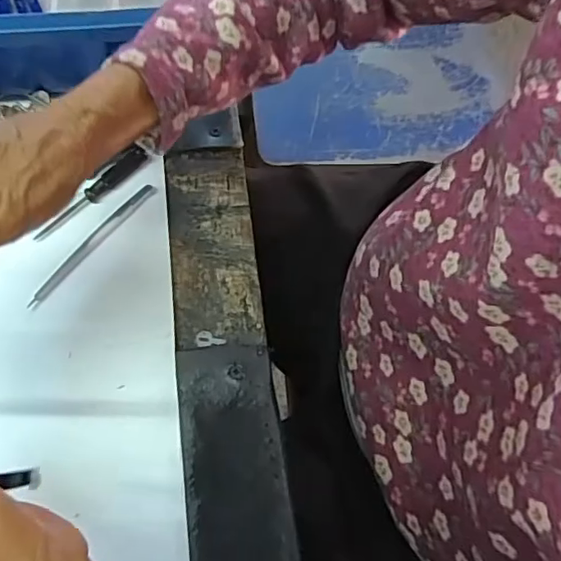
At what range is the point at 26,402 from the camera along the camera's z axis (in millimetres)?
288

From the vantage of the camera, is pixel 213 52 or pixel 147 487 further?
pixel 147 487

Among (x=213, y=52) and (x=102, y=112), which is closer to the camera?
(x=102, y=112)

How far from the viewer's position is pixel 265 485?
0.29 meters

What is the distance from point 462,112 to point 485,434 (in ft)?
3.32

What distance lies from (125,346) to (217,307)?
60 millimetres

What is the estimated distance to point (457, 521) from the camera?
0.970 ft

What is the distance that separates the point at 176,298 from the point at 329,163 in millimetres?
794

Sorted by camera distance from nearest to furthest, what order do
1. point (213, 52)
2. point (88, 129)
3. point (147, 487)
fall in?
point (88, 129) → point (213, 52) → point (147, 487)

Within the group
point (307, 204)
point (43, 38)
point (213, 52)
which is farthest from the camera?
point (307, 204)

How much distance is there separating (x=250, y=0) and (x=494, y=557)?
276 millimetres

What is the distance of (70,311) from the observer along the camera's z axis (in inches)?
12.36

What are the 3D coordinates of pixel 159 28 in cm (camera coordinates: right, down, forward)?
(-5.8, -11.8, 24.5)

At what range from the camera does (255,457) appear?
29.1 cm

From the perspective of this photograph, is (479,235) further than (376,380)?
No

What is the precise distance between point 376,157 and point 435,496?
863 mm

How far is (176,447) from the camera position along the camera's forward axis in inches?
11.18

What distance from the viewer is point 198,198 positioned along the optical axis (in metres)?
0.36

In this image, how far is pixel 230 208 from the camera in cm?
36.1

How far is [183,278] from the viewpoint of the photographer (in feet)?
1.10

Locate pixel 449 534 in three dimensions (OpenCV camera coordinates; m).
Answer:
(0.077, 0.123, 0.301)

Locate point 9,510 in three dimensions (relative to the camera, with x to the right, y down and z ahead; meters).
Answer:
(-0.072, 0.060, 0.137)

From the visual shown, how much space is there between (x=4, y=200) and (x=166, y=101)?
0.10m
